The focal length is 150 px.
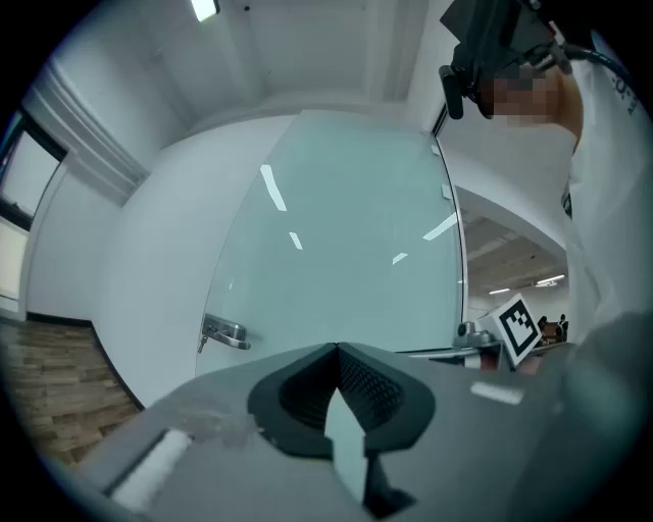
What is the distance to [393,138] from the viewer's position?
27.58 inches

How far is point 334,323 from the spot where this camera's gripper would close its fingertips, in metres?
0.380

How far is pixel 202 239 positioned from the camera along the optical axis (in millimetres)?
549

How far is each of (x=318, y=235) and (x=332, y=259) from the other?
0.101 meters

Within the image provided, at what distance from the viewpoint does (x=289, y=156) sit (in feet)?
2.112

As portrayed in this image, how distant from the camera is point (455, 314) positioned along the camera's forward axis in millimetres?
475

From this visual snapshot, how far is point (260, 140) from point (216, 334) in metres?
0.972

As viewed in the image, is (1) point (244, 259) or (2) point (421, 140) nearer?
(1) point (244, 259)

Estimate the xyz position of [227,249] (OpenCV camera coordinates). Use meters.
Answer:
(-0.386, -0.051, 0.522)

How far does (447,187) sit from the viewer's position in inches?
24.48

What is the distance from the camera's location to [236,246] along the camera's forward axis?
20.66 inches

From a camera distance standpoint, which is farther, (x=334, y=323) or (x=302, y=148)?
(x=302, y=148)

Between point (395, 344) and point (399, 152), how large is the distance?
890 millimetres

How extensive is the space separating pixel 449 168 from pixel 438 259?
590 mm

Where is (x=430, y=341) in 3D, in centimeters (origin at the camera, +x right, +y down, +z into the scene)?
(35.7, 27.7, 45.3)

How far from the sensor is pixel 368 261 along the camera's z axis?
516 mm

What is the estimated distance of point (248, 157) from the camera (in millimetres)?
657

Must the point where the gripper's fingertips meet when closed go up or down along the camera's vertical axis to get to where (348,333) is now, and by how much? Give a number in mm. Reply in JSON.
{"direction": "down", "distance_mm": 171}

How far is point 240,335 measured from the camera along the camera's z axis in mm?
431

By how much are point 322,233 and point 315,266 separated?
12.1 centimetres

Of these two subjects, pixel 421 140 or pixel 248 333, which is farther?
pixel 421 140

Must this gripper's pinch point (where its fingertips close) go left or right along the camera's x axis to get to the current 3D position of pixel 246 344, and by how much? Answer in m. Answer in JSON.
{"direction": "left", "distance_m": 0.253}

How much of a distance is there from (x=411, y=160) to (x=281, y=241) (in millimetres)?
760

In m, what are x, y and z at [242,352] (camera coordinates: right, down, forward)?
(-0.287, 0.298, 0.431)

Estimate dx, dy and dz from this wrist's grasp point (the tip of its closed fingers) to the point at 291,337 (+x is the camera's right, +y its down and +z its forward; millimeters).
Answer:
(-126, 184, 340)
